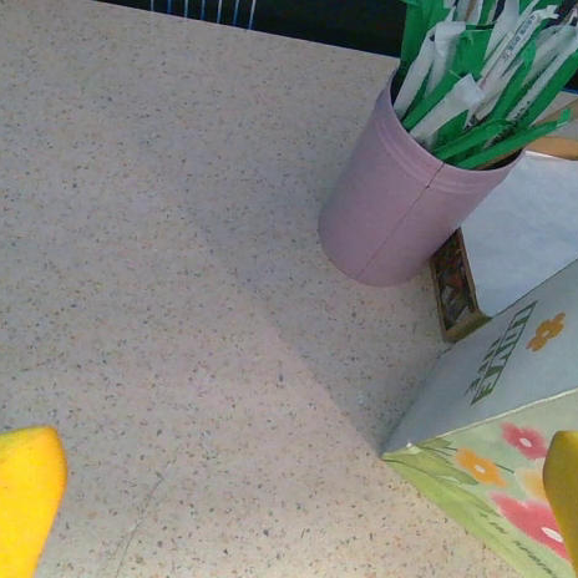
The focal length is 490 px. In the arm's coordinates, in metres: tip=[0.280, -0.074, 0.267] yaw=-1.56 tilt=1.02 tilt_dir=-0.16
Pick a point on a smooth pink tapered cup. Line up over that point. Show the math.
Smooth pink tapered cup: pixel (397, 203)
Spot straight below the gripper: (197, 525)
Offset right in the picture ≈ 0.106 m
Offset up in the picture ≈ 0.197 m
Picture right, in the arm's axes = (cos(yaw), sin(yaw)) = (cos(-1.56), sin(-1.56)) = (0.011, -1.000)
Picture up, in the arm's axes = (-sin(yaw), cos(yaw)) = (1.000, 0.011)
Move = offset right · picture right + offset up · picture up = 0.106 · (0.011, -1.000) + 0.197 · (1.000, 0.011) = (0.198, -0.104) m
New position = tip + move = (0.280, -0.074) + (0.198, -0.104) = (0.478, -0.178) m
Length of the move = √(0.198² + (-0.104)²) = 0.224 m
Lined up already (within 0.02 m)? 0.224 ≥ 0.02, so no
